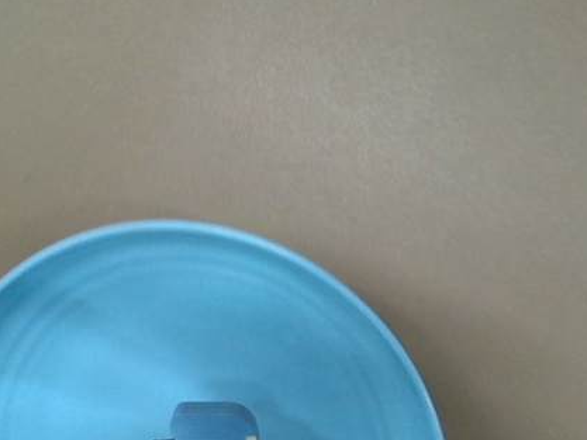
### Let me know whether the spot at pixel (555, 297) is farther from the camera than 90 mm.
Yes

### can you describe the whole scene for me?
a round, light blue plate sits on a plain brownish surface, with part of it cut off by the bottom and left of the photo. a darker blue piece with rounded corners shows at the bottom edge, in front of or on the plate. the rest of the surface is empty, with a soft sheen of light on it.

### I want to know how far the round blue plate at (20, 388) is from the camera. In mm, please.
203 mm

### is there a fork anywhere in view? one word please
no

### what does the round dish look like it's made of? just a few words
glazed ceramic, by the look of it

